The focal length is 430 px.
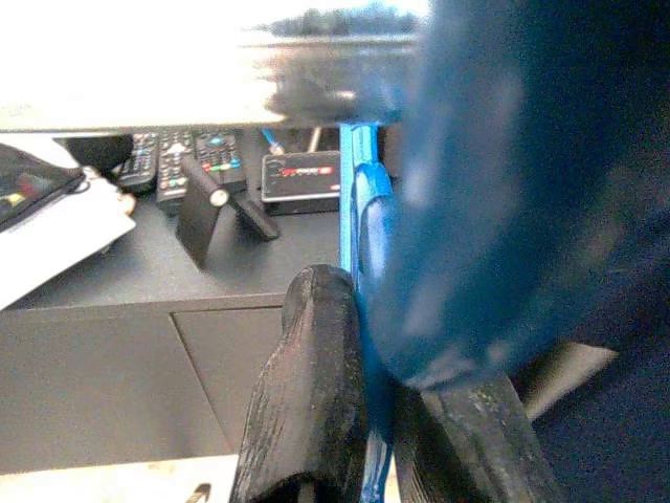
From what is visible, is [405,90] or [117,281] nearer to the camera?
[405,90]

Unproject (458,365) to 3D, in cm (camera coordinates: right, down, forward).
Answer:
(1.8, 1.7, 6.5)

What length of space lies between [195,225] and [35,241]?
0.133m

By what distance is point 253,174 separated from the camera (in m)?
0.497

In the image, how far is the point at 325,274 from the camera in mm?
84

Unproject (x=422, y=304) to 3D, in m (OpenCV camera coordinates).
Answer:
(0.012, 0.008, 0.064)

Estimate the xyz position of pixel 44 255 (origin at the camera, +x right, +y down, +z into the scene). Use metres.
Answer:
(-0.247, 0.004, 0.357)

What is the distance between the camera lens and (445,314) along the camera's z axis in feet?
0.204

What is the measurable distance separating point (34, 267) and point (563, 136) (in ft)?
1.345

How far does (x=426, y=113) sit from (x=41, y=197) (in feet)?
1.457

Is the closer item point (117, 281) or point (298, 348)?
point (298, 348)

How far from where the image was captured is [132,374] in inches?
17.04

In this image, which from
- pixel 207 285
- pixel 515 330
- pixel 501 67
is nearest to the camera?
pixel 501 67

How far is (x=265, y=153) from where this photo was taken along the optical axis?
1.734 ft

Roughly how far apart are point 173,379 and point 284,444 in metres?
0.444

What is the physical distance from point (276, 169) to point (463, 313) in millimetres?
438

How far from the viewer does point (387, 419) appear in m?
0.075

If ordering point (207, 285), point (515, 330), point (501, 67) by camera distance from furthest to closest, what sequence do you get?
point (207, 285)
point (515, 330)
point (501, 67)

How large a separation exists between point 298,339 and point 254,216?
366mm

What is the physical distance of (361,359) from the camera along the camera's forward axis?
0.219 ft

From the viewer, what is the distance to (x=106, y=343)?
0.391 m

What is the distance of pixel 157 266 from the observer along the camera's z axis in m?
0.387

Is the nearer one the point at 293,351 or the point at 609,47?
the point at 609,47
